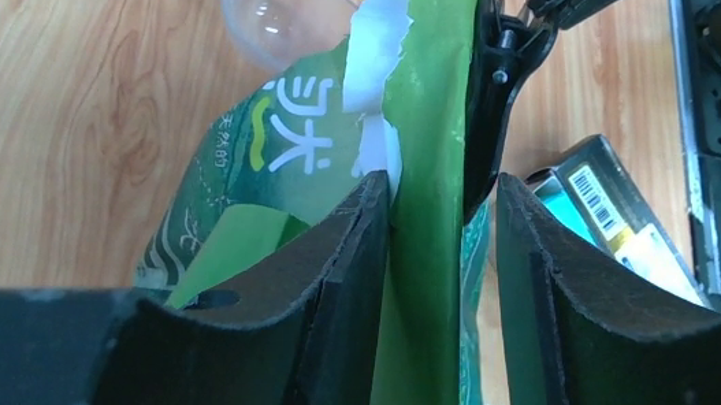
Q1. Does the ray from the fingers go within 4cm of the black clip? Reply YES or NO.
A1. YES

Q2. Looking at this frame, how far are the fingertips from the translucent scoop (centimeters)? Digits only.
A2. 21.7

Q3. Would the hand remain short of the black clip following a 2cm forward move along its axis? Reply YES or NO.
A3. YES

